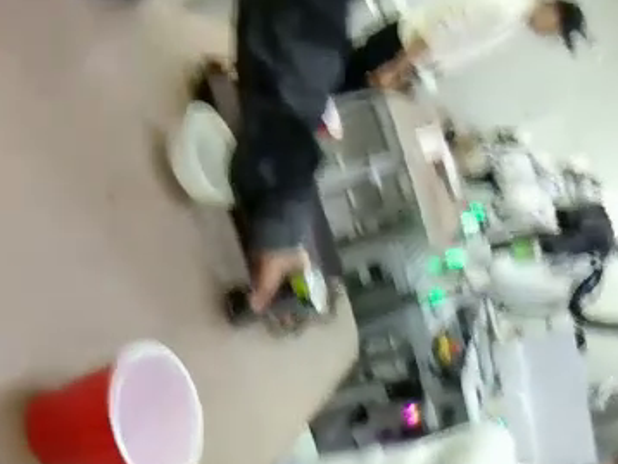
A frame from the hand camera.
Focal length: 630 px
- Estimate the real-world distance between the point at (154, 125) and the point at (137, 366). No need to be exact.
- 0.36 m
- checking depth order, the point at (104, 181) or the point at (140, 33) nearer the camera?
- the point at (104, 181)
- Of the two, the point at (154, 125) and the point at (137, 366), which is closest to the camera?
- the point at (137, 366)
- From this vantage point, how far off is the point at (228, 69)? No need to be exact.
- 0.89 m
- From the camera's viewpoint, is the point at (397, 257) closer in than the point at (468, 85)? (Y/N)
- Y
